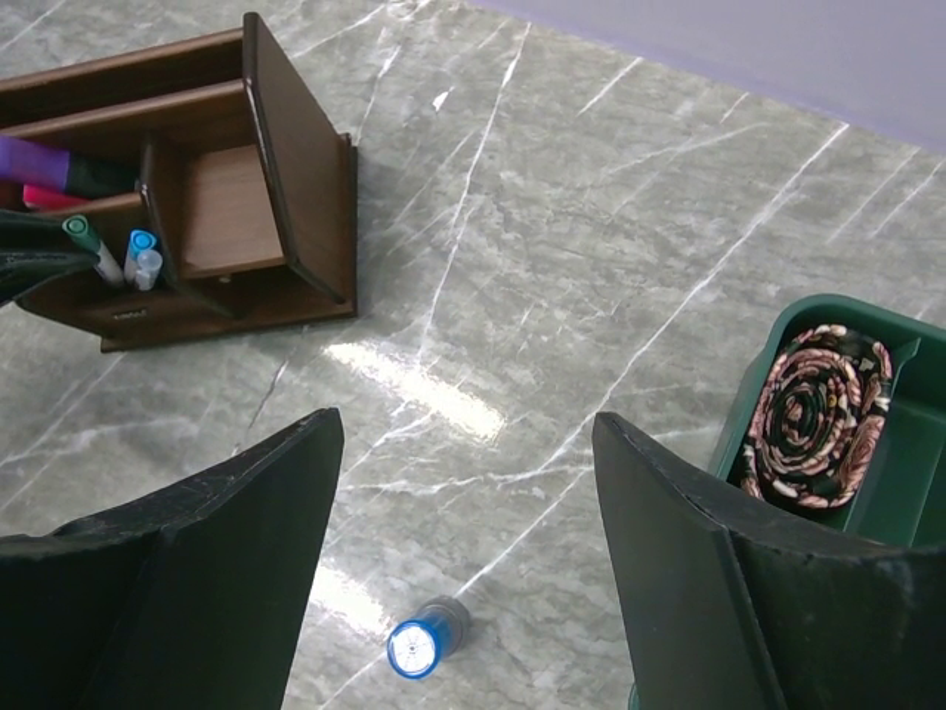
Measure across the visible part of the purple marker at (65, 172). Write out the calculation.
Actual size ≈ 2.3 cm
Endpoints: (61, 191), (70, 152)
Size in the image = √((70 - 61)² + (191 - 152)²) = 40 px
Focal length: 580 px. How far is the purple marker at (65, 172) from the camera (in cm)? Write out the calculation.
Distance = focal length · actual size / size in the image = 580 · 2.3 / 40 = 33.4 cm
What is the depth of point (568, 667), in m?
0.337
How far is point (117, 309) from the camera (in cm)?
38.7
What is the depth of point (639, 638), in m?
0.105
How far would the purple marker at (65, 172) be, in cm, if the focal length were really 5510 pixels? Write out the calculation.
Distance = focal length · actual size / size in the image = 5510 · 2.3 / 40 = 316.8 cm
